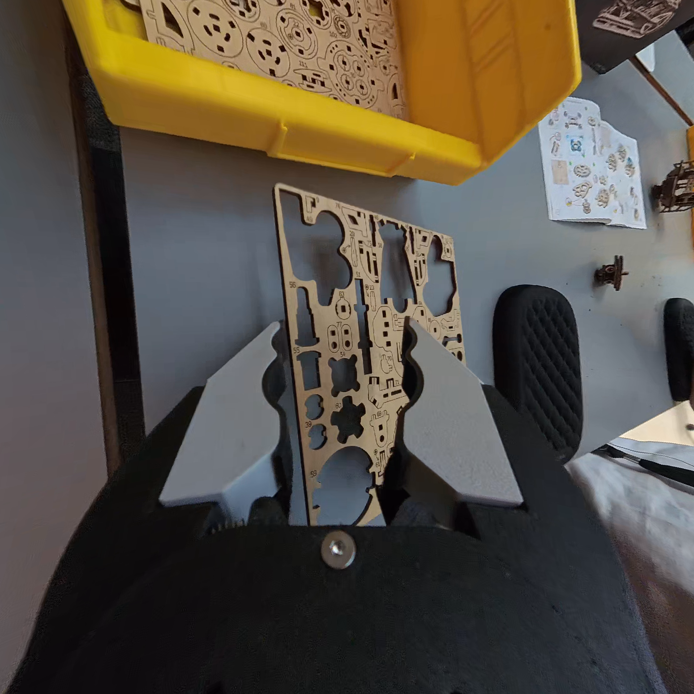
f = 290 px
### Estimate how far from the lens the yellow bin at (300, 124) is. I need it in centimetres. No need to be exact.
13

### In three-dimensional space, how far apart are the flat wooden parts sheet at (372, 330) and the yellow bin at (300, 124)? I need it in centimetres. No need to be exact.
11

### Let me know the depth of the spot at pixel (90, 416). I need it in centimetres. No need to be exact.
13

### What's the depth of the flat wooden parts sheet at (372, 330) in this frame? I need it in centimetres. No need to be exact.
18

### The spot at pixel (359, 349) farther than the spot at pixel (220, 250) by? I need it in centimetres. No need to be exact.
3

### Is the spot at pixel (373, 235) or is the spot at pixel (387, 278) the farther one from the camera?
spot at pixel (387, 278)

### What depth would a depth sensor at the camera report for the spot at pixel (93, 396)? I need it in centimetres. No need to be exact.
13

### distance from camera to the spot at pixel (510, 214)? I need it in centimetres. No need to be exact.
29

